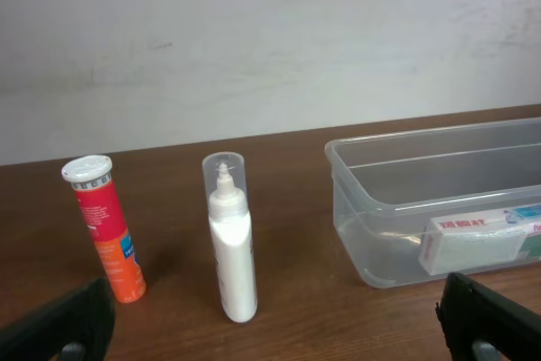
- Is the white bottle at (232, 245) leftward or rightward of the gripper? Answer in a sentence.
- Horizontally, the white bottle at (232, 245) is offset from the gripper to the left.
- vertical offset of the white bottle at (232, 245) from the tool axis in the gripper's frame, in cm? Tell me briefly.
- You'd move 8.1 cm down.
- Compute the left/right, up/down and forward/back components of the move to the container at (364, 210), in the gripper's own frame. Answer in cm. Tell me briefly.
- Move 6.7 cm right, 7.2 cm down and 15.7 cm forward.
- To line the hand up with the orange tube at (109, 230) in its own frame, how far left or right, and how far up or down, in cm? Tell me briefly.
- Go 13.7 cm left and 9.0 cm down.
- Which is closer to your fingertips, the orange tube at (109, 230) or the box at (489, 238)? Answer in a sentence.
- Of the box at (489, 238) and the orange tube at (109, 230), the fingertips are closer to the orange tube.
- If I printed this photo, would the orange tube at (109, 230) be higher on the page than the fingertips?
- Yes.
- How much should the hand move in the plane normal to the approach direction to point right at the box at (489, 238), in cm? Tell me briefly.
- You'd move 18.5 cm right and 11.1 cm down.
